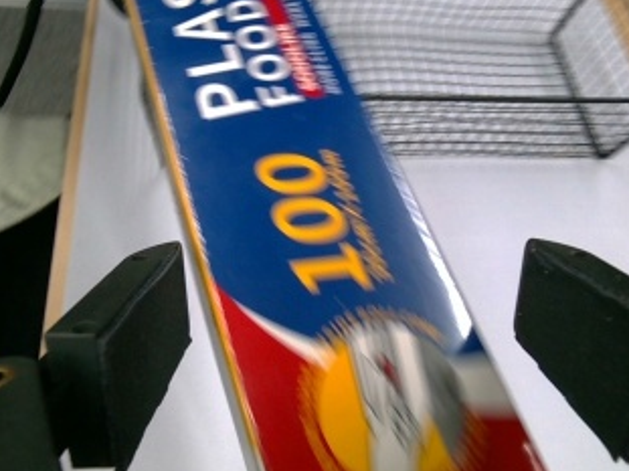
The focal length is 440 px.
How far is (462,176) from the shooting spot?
14.04 inches

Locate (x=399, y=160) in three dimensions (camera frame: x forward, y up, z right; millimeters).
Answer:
(353, 60, 68)

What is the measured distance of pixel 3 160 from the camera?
358 mm

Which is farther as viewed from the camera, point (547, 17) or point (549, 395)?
point (547, 17)

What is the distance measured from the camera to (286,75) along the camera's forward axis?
0.150 m

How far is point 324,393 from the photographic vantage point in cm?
11.0

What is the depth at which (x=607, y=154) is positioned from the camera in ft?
1.265

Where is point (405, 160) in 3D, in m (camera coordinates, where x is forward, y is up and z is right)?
(0.354, 0.060, 0.073)

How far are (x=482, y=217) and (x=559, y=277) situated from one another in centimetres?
27.5

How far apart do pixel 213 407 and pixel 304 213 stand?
0.602ft

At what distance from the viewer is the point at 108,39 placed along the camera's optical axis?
1.172 ft

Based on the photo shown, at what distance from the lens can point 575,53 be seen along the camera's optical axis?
434mm

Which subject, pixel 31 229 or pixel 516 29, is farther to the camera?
pixel 516 29

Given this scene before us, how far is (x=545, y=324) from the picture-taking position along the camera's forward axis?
88 millimetres

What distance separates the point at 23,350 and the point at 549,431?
14.48 inches

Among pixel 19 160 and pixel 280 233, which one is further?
pixel 19 160

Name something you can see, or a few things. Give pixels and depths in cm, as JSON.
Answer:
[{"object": "basket", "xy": [494, 83], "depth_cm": 40.2}, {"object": "box", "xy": [330, 275], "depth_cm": 12.2}]

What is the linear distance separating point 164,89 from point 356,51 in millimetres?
292
